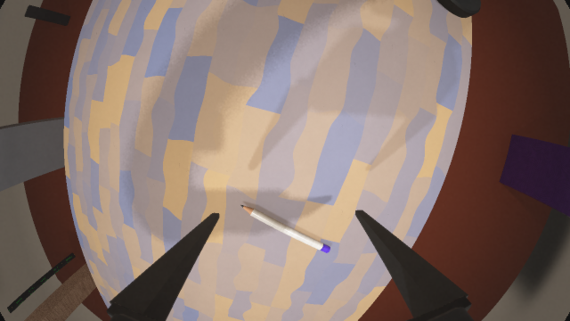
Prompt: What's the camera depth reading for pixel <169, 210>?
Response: 19.1 centimetres

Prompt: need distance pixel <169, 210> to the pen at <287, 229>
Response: 13.0 centimetres

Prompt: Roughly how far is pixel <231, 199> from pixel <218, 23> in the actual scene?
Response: 16.7 centimetres

